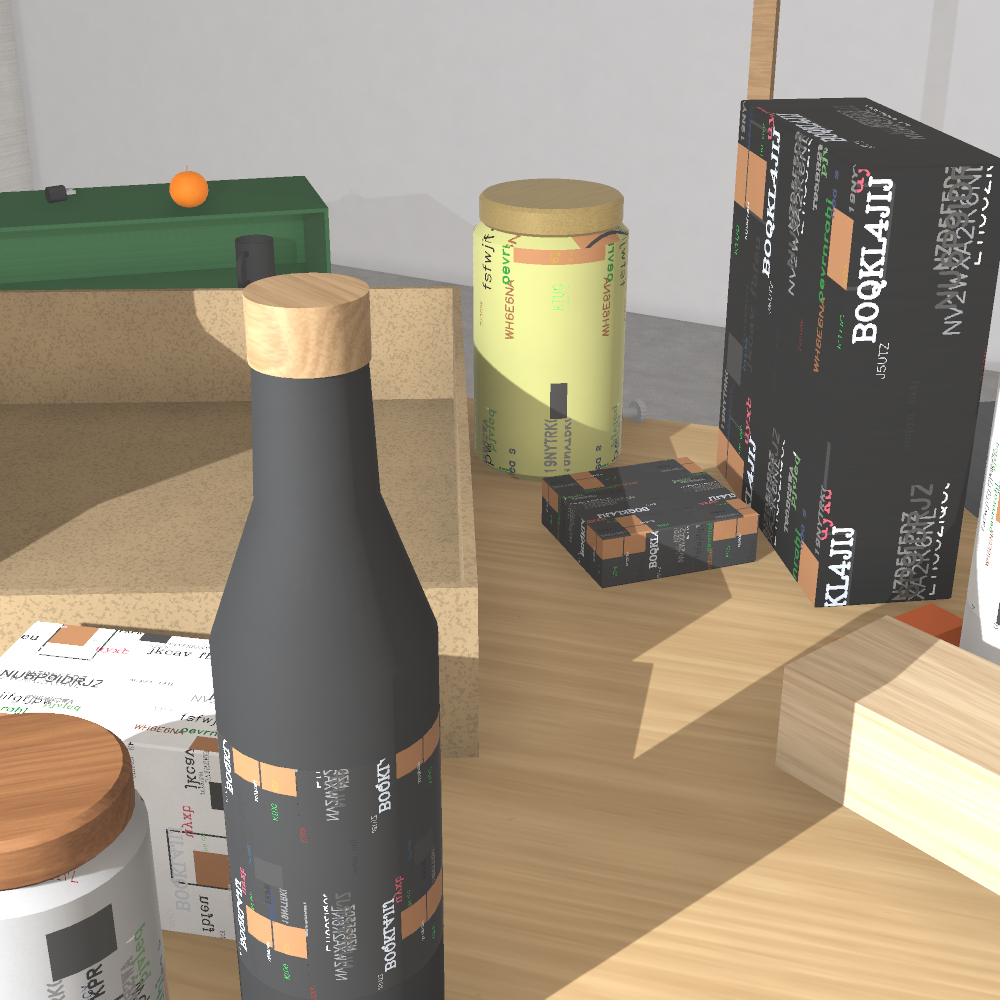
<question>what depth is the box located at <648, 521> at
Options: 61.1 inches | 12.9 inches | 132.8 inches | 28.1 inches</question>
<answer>28.1 inches</answer>
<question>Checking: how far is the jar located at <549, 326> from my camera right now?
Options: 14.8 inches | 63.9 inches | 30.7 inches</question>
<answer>30.7 inches</answer>
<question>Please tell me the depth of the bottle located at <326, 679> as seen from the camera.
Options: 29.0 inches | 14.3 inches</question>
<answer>14.3 inches</answer>
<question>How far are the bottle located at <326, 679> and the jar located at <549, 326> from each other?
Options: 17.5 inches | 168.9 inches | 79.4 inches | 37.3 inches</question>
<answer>17.5 inches</answer>
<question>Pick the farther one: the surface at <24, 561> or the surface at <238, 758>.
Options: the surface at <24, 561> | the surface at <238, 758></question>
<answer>the surface at <24, 561></answer>
